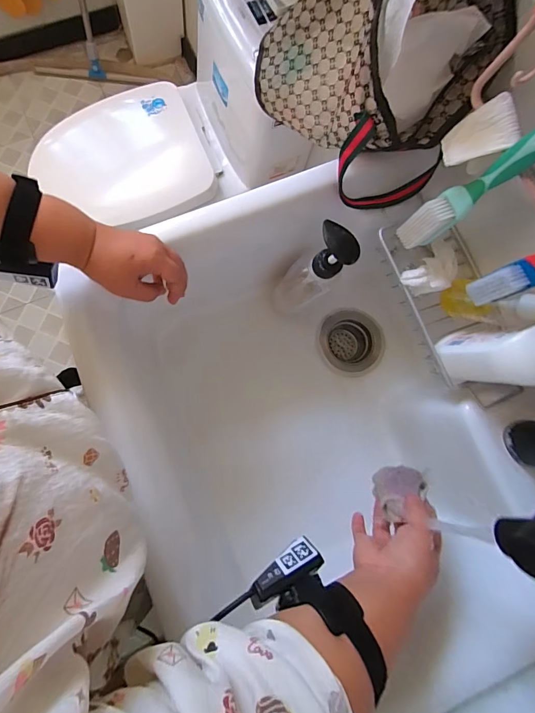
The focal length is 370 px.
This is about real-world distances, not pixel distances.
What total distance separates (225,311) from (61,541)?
465mm

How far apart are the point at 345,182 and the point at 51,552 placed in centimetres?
48.1

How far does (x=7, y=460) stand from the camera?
0.20 meters

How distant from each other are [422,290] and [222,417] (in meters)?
0.37

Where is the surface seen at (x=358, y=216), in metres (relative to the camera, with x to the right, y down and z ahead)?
(0.121, -0.195, 0.497)

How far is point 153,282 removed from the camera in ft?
1.25

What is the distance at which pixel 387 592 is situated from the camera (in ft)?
1.14

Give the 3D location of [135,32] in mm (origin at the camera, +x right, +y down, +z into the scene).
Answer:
(-550, -1361, 1341)

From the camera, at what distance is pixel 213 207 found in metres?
0.43

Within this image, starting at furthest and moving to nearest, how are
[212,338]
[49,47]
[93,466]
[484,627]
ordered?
[49,47] → [212,338] → [484,627] → [93,466]

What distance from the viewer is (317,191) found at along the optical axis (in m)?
0.46

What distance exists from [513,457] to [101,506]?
0.46 meters

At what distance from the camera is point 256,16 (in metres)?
0.57

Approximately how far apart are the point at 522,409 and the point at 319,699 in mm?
408

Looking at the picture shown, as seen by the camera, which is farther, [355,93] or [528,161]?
[355,93]

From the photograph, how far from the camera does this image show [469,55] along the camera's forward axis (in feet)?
1.29

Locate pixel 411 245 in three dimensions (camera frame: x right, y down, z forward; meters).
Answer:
(0.175, -0.143, 0.464)

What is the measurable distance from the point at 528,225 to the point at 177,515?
2.033 ft

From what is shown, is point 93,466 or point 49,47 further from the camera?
point 49,47

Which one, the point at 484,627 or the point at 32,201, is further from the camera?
the point at 484,627

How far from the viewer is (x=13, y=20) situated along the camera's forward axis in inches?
42.96

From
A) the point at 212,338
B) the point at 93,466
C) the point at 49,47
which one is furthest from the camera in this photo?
the point at 49,47

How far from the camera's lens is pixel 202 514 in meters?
0.58
